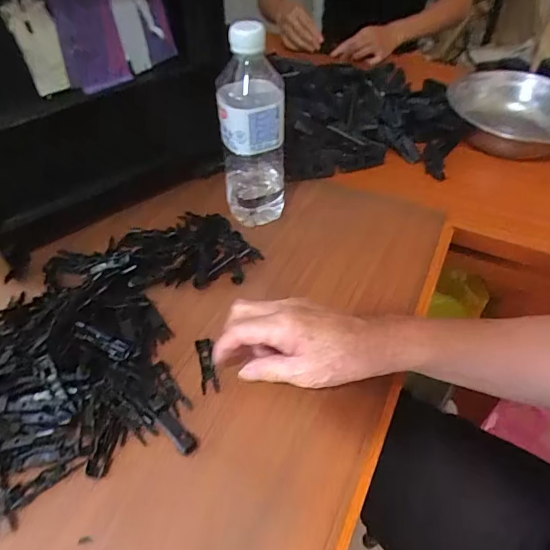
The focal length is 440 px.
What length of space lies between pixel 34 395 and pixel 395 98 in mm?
619

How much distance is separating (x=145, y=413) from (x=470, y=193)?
50.0 cm

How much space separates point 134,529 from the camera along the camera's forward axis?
0.309 m

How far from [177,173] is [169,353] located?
27.0 cm

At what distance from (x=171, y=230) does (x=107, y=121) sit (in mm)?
135

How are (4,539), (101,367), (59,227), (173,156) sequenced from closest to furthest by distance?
(4,539)
(101,367)
(59,227)
(173,156)

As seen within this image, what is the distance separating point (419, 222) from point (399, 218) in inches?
1.06

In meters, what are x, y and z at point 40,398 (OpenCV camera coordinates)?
(-0.191, 0.100, 0.356)

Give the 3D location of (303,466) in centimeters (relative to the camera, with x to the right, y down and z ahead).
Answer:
(2.2, 14.8, 34.0)

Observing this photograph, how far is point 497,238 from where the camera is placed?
543mm

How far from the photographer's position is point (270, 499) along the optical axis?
32.5 centimetres

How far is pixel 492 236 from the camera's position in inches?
21.39

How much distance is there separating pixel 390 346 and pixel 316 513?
5.25 inches

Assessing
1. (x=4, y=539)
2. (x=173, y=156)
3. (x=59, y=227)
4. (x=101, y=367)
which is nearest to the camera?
(x=4, y=539)

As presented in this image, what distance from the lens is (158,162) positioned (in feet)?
1.835

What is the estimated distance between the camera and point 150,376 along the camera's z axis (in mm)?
383

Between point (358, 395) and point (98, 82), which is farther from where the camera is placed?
point (98, 82)

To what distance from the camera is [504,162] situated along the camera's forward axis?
0.638 meters

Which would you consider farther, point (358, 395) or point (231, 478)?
point (358, 395)

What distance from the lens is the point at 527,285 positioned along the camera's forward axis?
1.953ft

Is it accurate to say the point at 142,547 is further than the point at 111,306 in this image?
No

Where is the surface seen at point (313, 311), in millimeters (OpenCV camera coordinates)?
(30, 29, 346)

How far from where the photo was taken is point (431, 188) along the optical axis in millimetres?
593
